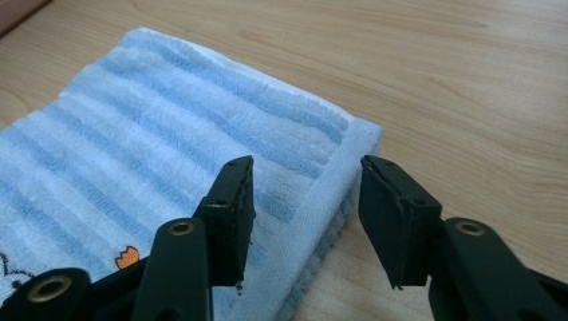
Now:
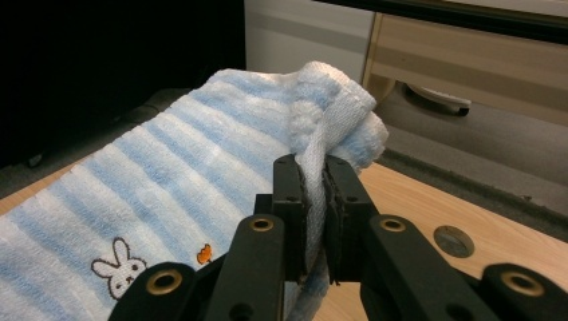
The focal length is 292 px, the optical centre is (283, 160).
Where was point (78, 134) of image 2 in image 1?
out of view
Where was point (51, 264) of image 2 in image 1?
out of view
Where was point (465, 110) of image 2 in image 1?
out of view
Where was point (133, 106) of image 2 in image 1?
out of view
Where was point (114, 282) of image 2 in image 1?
out of view
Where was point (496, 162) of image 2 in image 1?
out of view
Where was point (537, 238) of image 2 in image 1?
out of view
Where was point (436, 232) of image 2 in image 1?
out of view
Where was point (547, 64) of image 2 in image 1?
out of view
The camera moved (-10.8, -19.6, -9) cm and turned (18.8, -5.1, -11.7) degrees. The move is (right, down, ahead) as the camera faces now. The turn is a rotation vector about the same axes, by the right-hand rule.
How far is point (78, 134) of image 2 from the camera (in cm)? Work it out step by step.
Same point in image 1: out of view, so can't triangulate
Depth ≈ 142.0 cm
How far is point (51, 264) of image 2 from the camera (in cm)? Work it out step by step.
Same point in image 1: out of view, so can't triangulate
Depth ≈ 12.3 cm
